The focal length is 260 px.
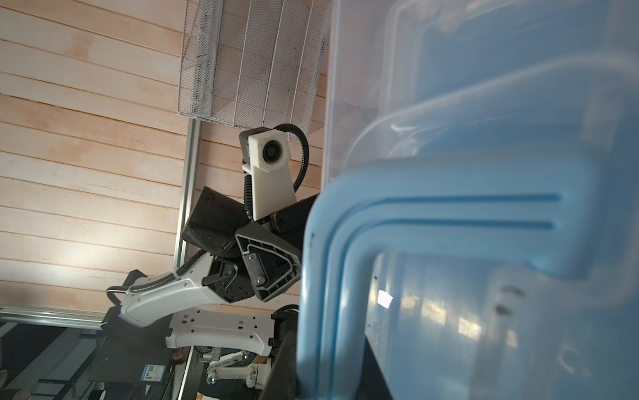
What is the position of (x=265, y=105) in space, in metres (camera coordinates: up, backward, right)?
(0.237, -0.691, -0.145)

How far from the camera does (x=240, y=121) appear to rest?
0.69 meters

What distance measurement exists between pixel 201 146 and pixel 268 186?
0.57 m

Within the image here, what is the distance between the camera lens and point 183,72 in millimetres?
571

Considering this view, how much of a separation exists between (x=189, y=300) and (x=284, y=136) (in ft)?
0.92

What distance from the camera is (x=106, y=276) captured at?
76.2 cm

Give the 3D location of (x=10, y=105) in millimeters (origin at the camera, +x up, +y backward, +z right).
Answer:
(222, -634, -770)

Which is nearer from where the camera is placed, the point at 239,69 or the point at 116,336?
the point at 116,336

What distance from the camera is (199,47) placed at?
59.7 cm

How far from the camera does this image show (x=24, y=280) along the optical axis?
0.73m

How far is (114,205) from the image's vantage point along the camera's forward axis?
724mm

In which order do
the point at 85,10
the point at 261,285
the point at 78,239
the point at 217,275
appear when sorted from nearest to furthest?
the point at 261,285, the point at 217,275, the point at 85,10, the point at 78,239

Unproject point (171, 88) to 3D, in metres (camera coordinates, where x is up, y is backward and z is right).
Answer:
(0.278, -0.681, -0.394)

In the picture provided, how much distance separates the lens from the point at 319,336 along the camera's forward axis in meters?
0.07

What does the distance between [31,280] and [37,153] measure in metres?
0.35

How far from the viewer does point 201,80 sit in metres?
0.62

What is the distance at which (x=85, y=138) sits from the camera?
0.68m

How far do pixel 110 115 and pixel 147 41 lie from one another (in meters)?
0.20

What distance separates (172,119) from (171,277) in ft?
1.55

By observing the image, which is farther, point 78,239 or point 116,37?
point 78,239

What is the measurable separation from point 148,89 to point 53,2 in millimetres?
254

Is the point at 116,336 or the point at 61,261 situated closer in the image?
the point at 116,336

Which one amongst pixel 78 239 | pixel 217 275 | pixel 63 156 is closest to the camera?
pixel 217 275
